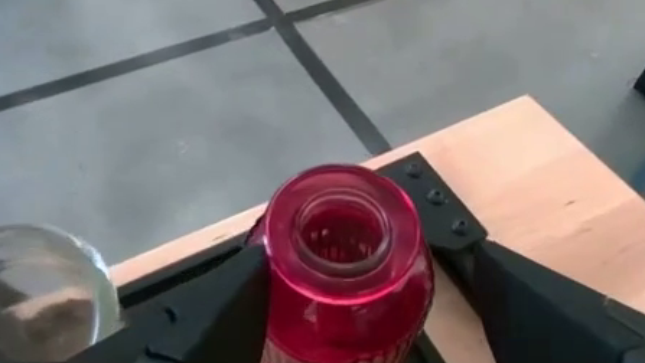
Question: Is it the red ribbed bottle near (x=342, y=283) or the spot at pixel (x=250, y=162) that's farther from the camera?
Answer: the spot at pixel (x=250, y=162)

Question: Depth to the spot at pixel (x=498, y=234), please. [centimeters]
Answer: 25.5cm

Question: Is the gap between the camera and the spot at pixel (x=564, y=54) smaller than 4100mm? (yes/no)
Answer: yes

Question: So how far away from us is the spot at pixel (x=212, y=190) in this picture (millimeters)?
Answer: 1306mm

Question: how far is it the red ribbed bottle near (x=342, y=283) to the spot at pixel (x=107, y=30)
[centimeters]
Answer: 190.3cm

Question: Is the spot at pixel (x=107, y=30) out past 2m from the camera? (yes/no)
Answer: no

